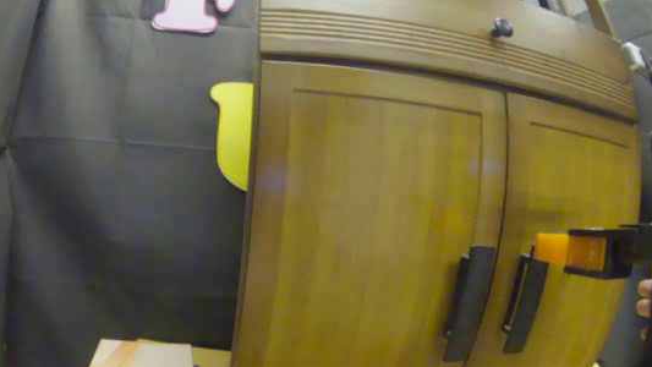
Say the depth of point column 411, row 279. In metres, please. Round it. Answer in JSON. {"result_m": 0.36}
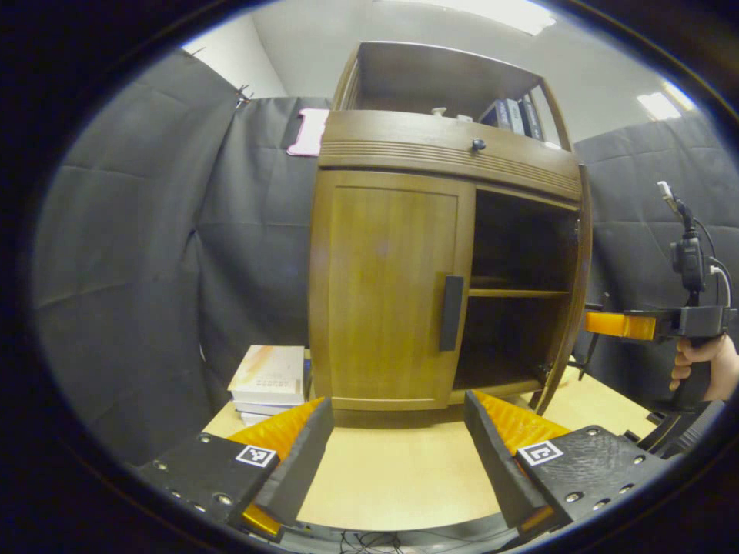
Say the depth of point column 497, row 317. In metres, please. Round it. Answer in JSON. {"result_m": 0.64}
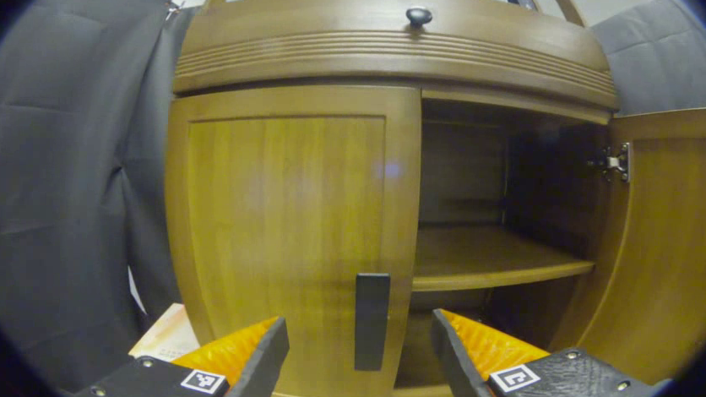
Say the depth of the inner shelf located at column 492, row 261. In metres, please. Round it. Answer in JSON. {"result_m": 0.34}
